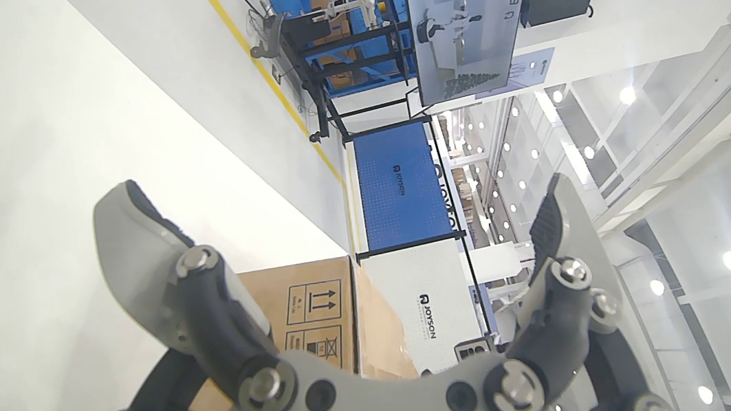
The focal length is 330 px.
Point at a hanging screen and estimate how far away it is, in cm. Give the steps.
Position in the image: (467, 9)
Edge pixels: (412, 25), (521, 9)
Apparent size = sqrt((521 - 412)**2 + (25 - 9)**2) = 110 px
Actual size ~ 82.4 cm
Distance = focal length * actual size / apparent size = 330 * 82.4 / 110 = 247.2 cm
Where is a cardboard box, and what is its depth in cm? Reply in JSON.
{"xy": [316, 307], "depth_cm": 27.9}
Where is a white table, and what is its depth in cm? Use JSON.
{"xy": [77, 106], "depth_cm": 23.0}
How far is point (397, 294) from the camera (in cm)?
310.1
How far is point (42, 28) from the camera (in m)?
0.213
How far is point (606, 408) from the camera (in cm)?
6.5
